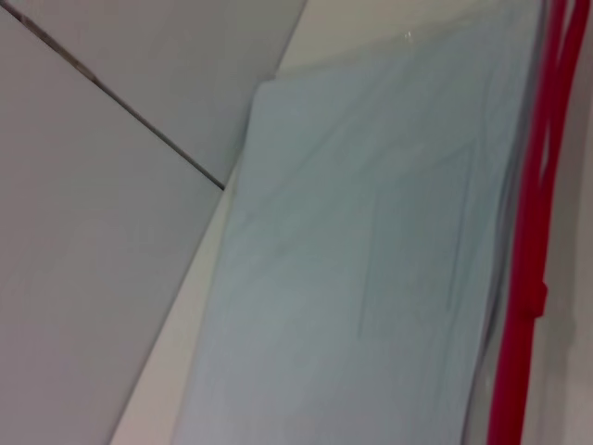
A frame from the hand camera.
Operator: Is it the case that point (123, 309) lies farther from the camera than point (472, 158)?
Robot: yes
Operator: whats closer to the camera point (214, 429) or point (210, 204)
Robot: point (214, 429)
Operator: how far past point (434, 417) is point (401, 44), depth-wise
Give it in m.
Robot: 0.129 metres
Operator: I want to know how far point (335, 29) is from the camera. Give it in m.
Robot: 0.433 metres
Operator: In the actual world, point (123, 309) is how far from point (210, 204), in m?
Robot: 0.097 metres
